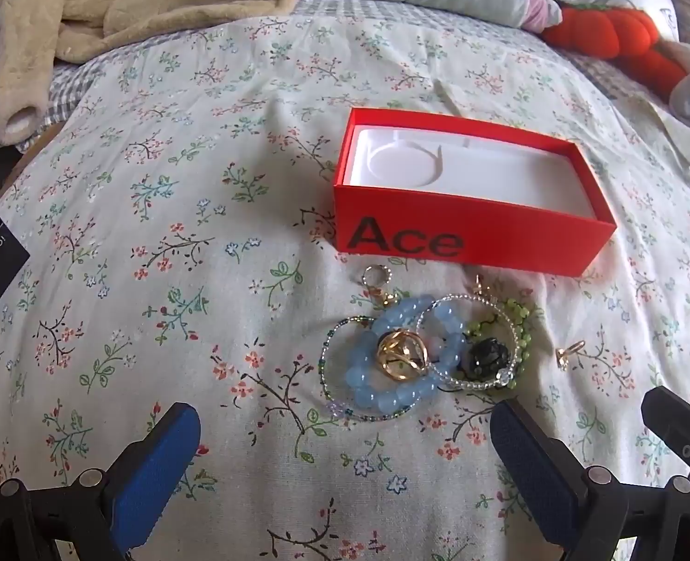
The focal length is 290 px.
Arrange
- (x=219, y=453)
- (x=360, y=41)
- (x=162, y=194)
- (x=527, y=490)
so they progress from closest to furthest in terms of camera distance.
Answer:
(x=527, y=490)
(x=219, y=453)
(x=162, y=194)
(x=360, y=41)

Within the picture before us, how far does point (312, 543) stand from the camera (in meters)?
0.126

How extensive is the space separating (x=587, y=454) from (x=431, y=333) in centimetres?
12.2

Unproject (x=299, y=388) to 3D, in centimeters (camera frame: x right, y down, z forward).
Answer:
(-2.4, 5.7, 17.4)

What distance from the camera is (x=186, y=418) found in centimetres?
9.0

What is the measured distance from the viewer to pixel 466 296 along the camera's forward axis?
20.9 centimetres

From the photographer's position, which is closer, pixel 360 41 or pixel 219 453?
pixel 219 453

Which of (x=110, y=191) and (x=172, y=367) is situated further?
(x=110, y=191)

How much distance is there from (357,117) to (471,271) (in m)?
0.138

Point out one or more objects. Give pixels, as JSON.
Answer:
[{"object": "green bead strand", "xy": [522, 330]}]

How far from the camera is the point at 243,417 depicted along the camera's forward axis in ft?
0.528

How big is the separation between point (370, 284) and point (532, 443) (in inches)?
5.80

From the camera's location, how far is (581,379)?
168 mm

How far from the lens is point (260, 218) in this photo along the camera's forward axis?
0.775 feet

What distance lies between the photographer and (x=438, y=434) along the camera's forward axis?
15.8 centimetres

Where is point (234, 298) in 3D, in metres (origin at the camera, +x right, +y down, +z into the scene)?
(-0.067, 0.010, 0.201)

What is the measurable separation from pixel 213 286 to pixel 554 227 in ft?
0.696

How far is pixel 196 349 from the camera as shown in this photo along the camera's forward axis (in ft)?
0.592
